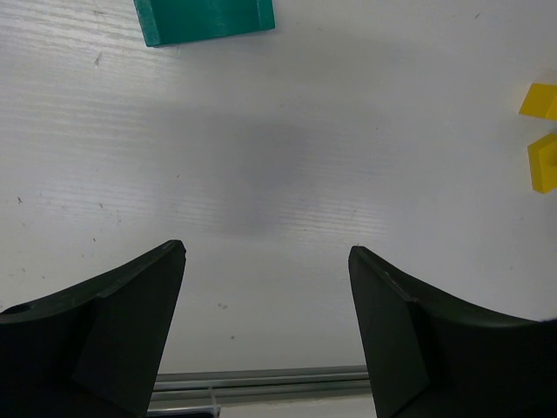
1. How much more distant from the viewpoint is the spot at pixel column 306, row 201 than the spot at pixel column 71, row 187, in inches? Format: JSON
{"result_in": 2}
2. How much more distant from the viewpoint is the spot at pixel column 392, row 219 than the spot at pixel column 80, row 180, in inches? Format: JSON
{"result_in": 3}
3. How much more distant from the viewpoint is the spot at pixel column 280, row 296 than the spot at pixel column 212, row 50, in inches? Format: JSON
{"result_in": 4}
4. Distance of the spot at pixel column 248, row 161 from the lens, in inches? Format: JSON
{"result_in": 10}
